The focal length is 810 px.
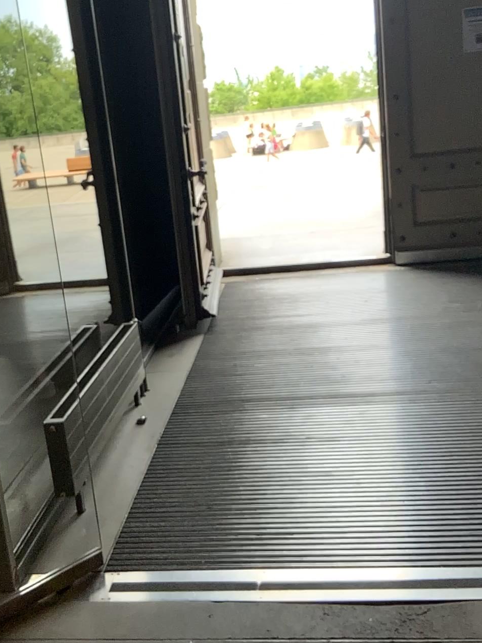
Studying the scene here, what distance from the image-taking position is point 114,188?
4.10m

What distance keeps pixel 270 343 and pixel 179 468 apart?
1515 mm

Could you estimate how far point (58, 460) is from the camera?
120 inches

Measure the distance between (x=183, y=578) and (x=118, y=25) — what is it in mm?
3042

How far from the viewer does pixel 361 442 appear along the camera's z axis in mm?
3309

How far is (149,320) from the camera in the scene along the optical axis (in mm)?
4792

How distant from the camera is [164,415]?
3781 millimetres

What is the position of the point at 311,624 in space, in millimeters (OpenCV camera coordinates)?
(191, 820, 2256)

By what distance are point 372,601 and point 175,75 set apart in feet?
10.8

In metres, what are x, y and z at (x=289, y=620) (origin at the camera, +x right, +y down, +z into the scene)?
(0.13, 0.82, 2.28)

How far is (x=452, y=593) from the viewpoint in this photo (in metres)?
2.34

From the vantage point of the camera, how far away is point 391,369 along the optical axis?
406 cm

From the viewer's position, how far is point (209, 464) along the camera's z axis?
3246mm

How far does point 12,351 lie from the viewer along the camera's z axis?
185 inches

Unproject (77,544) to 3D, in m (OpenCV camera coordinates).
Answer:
(-0.55, 0.75, 2.75)
